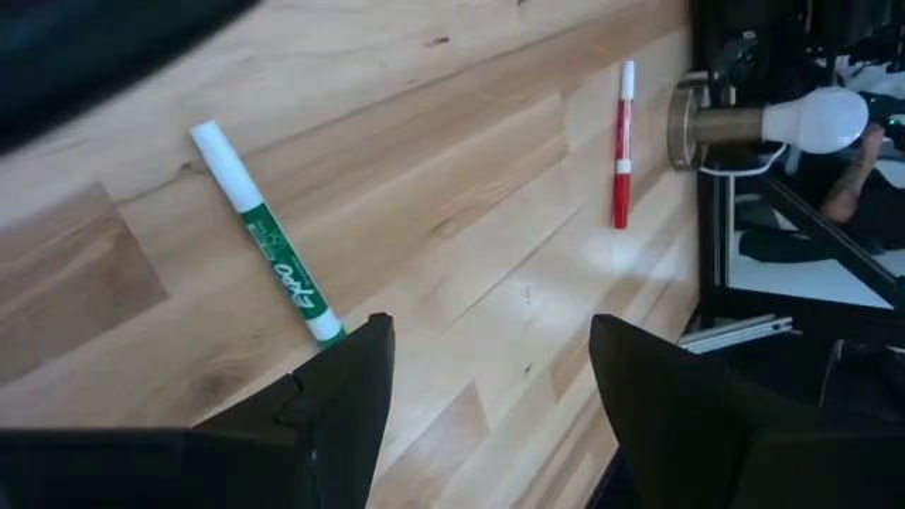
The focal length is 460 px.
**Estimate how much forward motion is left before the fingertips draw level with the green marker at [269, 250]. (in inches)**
2.3 inches

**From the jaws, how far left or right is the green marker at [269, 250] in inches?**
left 3.0 inches

